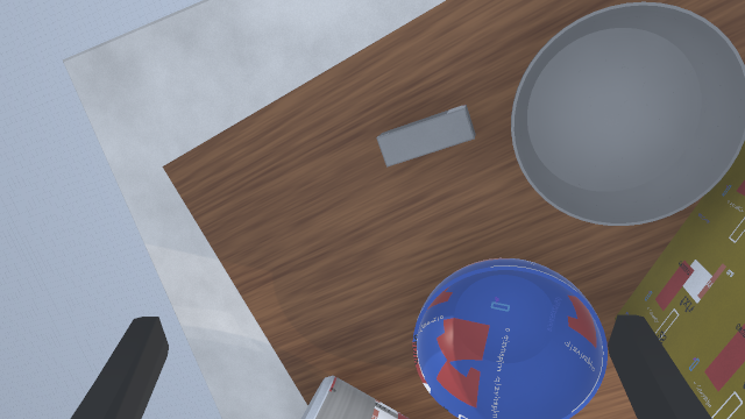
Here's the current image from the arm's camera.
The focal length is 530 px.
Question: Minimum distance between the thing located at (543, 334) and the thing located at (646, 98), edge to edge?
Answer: About 3.1 centimetres.

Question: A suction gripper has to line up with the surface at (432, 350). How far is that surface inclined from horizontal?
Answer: About 63°.

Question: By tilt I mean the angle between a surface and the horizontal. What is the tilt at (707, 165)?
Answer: About 77°.

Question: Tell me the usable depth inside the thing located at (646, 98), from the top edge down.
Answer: About 3.0 centimetres.

